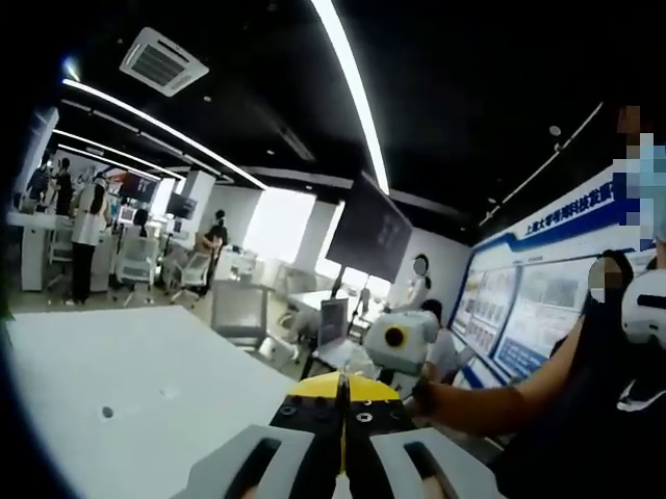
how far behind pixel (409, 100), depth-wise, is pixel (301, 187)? By about 3.50 metres.
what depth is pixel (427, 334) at 0.24 metres from the camera.
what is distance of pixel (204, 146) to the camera That's 2.94 metres.
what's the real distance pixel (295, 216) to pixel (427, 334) About 5.28 metres, straight-line.
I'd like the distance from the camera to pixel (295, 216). Close to 5.16 metres.
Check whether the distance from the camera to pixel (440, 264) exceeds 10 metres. nope
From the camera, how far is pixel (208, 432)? It's about 0.37 metres away.
